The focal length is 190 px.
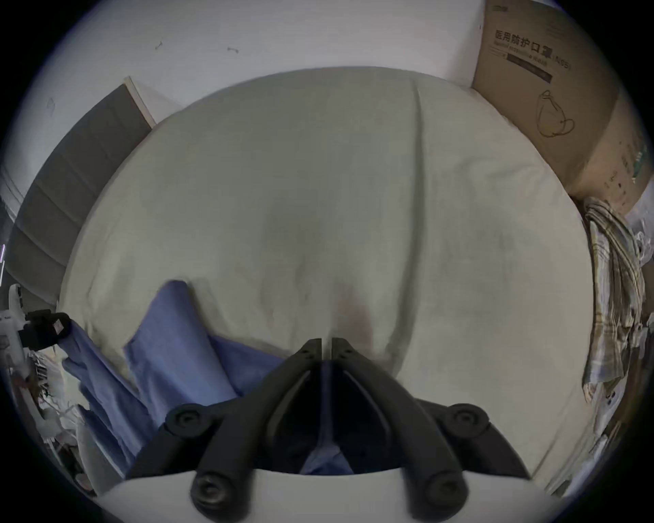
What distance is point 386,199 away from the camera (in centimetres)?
16.9

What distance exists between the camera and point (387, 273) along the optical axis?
5.54 inches

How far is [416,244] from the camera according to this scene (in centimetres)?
14.8

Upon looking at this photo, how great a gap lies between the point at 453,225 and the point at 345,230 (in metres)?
0.101

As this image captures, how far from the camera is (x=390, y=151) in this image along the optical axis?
19.9cm

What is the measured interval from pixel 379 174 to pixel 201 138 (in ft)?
1.200

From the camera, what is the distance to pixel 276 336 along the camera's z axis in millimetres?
130

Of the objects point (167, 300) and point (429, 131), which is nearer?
point (167, 300)

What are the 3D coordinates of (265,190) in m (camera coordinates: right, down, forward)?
(-0.065, -0.076, 0.190)

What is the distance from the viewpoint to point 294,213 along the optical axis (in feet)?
0.564

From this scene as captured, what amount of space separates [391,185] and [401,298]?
0.112 m

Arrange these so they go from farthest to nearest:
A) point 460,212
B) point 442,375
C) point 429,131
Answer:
point 429,131 > point 460,212 > point 442,375

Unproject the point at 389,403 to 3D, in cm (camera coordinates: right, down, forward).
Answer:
(2.1, 4.8, 5.2)

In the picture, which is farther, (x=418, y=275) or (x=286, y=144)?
(x=286, y=144)

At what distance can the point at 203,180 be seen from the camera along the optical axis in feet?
0.711

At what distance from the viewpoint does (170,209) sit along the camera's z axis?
204 mm

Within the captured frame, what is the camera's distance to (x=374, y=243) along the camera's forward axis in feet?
0.498

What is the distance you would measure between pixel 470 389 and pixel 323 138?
308 mm

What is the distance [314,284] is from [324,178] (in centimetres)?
11.1

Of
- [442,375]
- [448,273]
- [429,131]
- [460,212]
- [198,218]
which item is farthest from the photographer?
[429,131]

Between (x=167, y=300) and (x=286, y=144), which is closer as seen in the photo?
(x=167, y=300)

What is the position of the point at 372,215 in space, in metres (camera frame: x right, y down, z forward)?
(0.040, -0.041, 0.163)

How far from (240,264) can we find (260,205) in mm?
65
